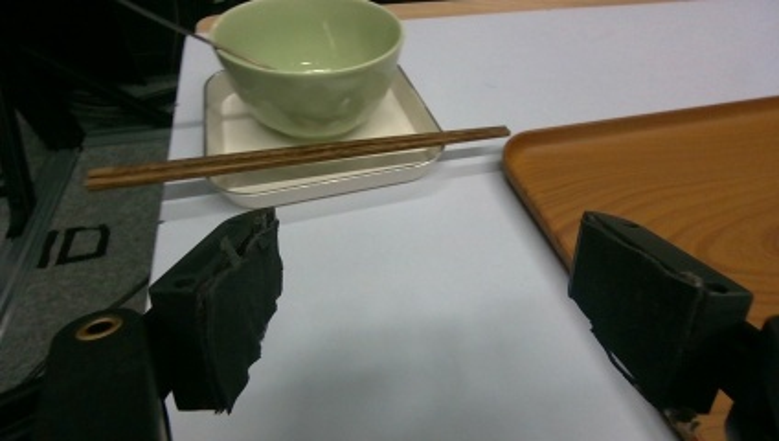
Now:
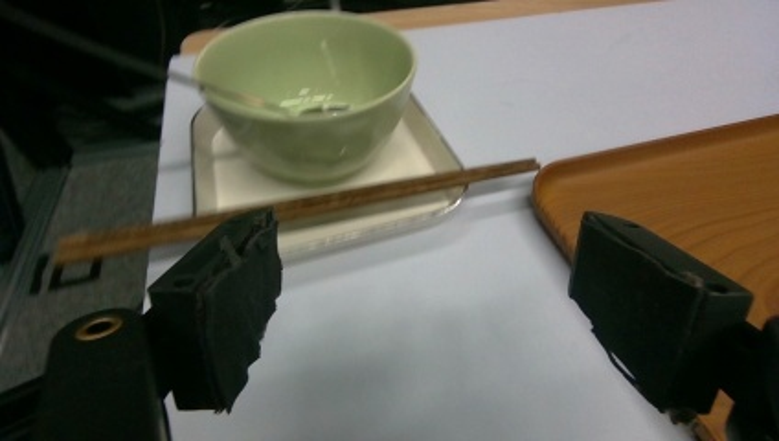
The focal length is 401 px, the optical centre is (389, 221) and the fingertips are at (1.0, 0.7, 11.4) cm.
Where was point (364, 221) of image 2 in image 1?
[352, 171]
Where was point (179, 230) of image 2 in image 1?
[191, 167]
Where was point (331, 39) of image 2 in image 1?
[332, 19]
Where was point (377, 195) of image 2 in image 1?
[364, 149]
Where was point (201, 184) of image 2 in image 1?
[211, 136]
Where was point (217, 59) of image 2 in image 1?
[231, 27]
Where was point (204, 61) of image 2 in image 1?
[220, 27]
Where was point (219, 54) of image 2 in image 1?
[233, 22]
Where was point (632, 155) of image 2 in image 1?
[597, 130]
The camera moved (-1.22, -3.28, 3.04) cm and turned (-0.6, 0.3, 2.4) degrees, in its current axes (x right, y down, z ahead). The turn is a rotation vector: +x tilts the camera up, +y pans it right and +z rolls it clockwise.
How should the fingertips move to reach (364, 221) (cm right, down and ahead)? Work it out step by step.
Same point in image 1: (352, 171)
Lens distortion: small
Corrected for the turn = (352, 171) rotated by (0.6, -0.3, -2.4) degrees = (348, 168)
Disparity in y = 168 - 221 = -53 px
Pixels from centre = 168 - 221 = -53 px
Depth = (focal length * move down - pixels from centre * move ahead) / disparity = (401 * (-3.28) - (-53) * 3.04) / (-53) = (-1315.28 - (-161.12)) / (-53) = -1154.16 / (-53) = 21.8 cm
Right of the camera = (x - centre x) * depth / focal length = (364 - 389) * 21.8 / 401 = -1.4 cm
Down from the camera = (y - centre y) * depth / focal length = (221 - 221) * 21.8 / 401 = 0.0 cm
Offset = (right, down, depth) - fingertips = (-1.4, 0.0, 21.8) - (1.0, 0.7, 11.4) = (-2.4, -0.7, 10.4) cm
Between the fingers? no
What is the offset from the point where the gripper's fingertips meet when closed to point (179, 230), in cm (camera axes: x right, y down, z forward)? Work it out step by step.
Same point in image 1: (191, 167)
Lens distortion: small
Corrected for the turn = (191, 167) rotated by (0.6, -0.3, -2.4) degrees = (186, 171)
Disparity in y = 171 - 230 = -59 px
Pixels from centre = 171 - 221 = -50 px
Depth = (focal length * move down - pixels from centre * move ahead) / disparity = (401 * (-3.28) - (-50) * 3.04) / (-59) = (-1315.28 - (-152)) / (-59) = -1163.28 / (-59) = 19.7 cm
Right of the camera = (x - centre x) * depth / focal length = (179 - 389) * 19.7 / 401 = -10.3 cm
Down from the camera = (y - centre y) * depth / focal length = (230 - 221) * 19.7 / 401 = 0.4 cm
Offset = (right, down, depth) - fingertips = (-10.3, 0.4, 19.7) - (1.0, 0.7, 11.4) = (-11.3, -0.3, 8.3) cm
Between the fingers? no
